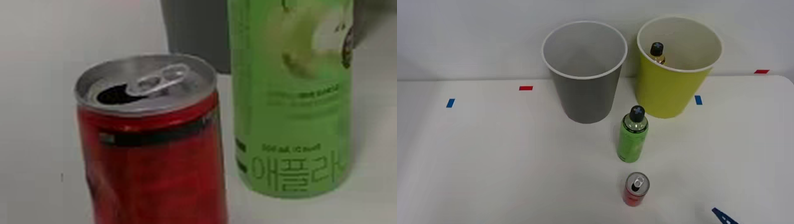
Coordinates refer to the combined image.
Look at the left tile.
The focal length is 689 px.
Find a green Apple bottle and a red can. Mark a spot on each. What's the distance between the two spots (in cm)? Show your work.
Green Apple bottle: pixel (289, 11), depth: about 32.0 cm
Red can: pixel (155, 196), depth: about 24.3 cm
Difference in the image plane: about 8.8 cm
Depth difference = 32.0 - 24.3 = 7.7 cm
Straight-line distance = sqrt(difference in the image plane^2 + depth difference^2) = sqrt(8.8^2 + 7.7^2) = 11.7 cm
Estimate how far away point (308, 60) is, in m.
0.331
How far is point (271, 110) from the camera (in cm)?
34.3
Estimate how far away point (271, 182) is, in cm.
36.1
